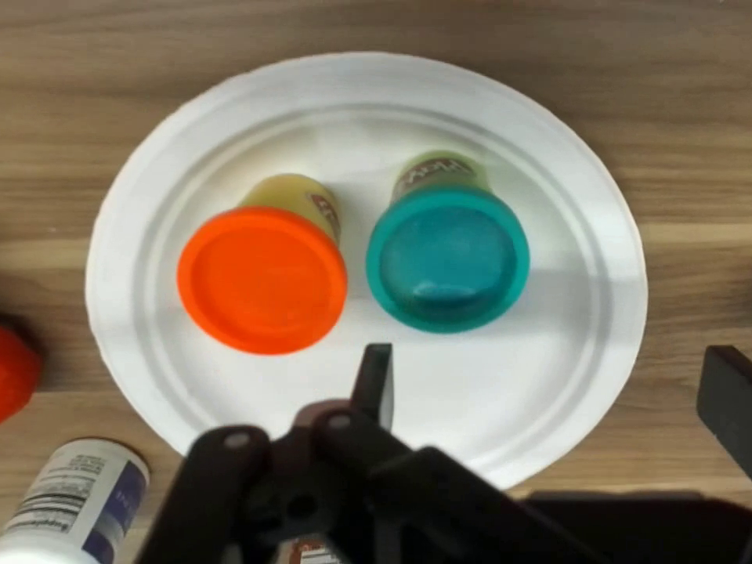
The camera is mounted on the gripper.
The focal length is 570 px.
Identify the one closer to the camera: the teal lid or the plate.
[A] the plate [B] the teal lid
[B]
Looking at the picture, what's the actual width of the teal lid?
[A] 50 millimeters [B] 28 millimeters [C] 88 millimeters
[A]
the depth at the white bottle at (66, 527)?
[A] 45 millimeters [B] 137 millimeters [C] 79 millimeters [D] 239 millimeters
[D]
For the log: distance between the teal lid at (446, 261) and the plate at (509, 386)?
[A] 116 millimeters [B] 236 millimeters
[A]
